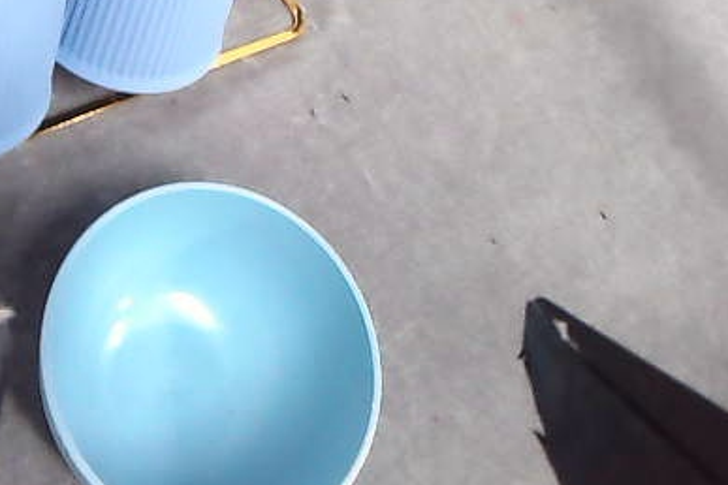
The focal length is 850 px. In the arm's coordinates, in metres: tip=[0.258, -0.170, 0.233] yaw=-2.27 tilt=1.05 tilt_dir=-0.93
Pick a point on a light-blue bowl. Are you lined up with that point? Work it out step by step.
Light-blue bowl: pixel (213, 363)
Where the gripper would land if lowered straight down: below the image
Gap right in the image ~ 0.053 m
Gap up in the image ~ 0.075 m
Image right, in the arm's axes = (cos(yaw), sin(yaw)) = (cos(-2.27), sin(-2.27)) = (-0.644, -0.765)
Image up, in the arm's axes = (-sin(yaw), cos(yaw)) = (0.765, -0.644)
Move = gap right * image right + gap up * image up = 0.053 * (-0.644, -0.765) + 0.075 * (0.765, -0.644) = (0.023, -0.089) m
Target = tip + move = (0.258, -0.170) + (0.023, -0.089) = (0.281, -0.259) m
Distance to move = sqrt(0.023**2 + (-0.089)**2) = 0.092 m
Lined up (within 0.02 m)? 0.092 >= 0.02, so no
